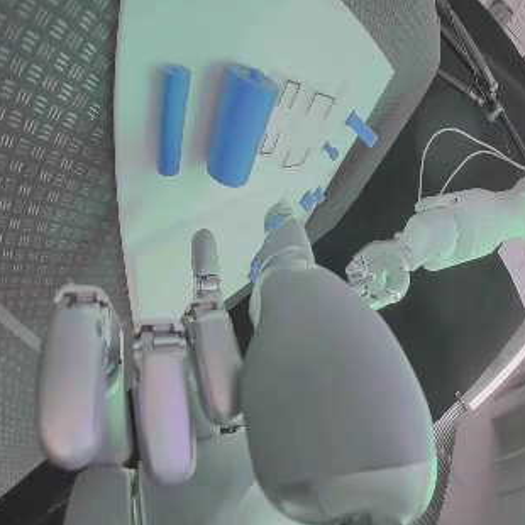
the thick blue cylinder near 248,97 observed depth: 11 cm
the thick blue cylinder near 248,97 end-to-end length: 6 cm
